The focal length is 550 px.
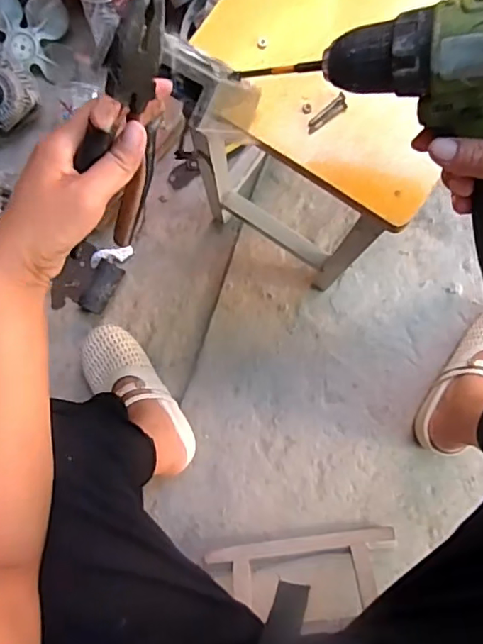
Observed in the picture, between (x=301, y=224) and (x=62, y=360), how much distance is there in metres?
0.452

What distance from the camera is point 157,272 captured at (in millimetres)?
902

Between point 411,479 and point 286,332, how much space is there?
298mm

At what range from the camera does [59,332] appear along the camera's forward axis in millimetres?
898

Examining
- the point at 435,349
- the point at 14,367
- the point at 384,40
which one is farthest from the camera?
the point at 435,349

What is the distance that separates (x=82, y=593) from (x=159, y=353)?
51.5 cm

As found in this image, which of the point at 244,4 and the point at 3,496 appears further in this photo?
the point at 244,4

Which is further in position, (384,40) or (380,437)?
(380,437)

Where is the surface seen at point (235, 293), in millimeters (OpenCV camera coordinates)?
(-9, -45, 879)

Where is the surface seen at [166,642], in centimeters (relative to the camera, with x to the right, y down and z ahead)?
(-5.9, 25.2, 43.2)

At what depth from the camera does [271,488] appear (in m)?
0.862

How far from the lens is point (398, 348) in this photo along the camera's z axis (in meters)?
0.863

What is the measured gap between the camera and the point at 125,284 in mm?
908

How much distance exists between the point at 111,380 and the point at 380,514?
18.15 inches

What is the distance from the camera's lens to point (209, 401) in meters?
0.874

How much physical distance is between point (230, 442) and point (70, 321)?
32.9 cm

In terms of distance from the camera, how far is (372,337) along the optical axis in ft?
2.848

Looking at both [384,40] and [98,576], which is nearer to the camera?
[384,40]

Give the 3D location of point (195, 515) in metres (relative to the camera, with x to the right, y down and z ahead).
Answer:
(-0.073, 0.309, 0.870)

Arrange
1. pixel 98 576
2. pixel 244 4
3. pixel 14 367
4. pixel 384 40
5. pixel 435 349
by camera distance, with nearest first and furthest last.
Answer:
pixel 384 40 < pixel 14 367 < pixel 98 576 < pixel 244 4 < pixel 435 349

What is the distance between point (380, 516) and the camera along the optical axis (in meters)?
0.850

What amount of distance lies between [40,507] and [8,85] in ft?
2.343

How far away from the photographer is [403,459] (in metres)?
0.855
